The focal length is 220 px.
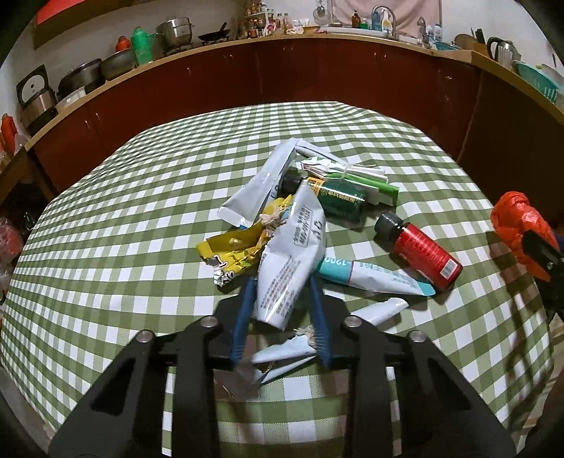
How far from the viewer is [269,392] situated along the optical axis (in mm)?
95

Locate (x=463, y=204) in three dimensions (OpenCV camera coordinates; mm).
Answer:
(182, -25, 162)

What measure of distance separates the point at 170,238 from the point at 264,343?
0.122 meters

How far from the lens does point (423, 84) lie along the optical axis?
101.8 centimetres

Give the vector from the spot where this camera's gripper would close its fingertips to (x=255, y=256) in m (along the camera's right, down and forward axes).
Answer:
(-0.017, -0.017, 0.008)

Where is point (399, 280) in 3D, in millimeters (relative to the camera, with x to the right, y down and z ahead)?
(71, 31, 117)

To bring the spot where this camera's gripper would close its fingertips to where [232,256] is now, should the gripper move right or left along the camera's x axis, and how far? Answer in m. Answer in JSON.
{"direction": "left", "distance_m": 0.034}

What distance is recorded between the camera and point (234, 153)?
0.838 feet

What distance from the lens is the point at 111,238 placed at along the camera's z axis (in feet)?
0.599

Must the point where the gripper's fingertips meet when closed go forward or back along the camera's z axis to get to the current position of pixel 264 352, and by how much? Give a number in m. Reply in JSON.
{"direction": "back", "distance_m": 0.034}

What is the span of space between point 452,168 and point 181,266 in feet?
1.020

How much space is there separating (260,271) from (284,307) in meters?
0.024

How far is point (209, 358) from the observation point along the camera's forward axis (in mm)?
61

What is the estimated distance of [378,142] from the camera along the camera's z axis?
24.1cm

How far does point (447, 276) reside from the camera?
0.105 metres

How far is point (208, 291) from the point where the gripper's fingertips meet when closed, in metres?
0.052

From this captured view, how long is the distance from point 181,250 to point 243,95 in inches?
68.99

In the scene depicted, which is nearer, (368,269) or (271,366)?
(271,366)

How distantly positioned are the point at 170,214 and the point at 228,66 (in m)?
1.605

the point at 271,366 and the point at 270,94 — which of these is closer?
the point at 271,366

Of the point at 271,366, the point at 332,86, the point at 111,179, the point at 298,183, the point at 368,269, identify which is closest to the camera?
the point at 271,366

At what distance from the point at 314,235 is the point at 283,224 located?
0.063 feet

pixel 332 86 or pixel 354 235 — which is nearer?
pixel 354 235

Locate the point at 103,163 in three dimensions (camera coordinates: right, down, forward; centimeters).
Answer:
(-42.4, -15.3, 36.9)

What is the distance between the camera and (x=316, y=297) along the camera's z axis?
0.096 m

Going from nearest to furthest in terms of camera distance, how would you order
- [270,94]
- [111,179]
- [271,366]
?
[271,366] → [111,179] → [270,94]

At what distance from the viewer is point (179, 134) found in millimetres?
366
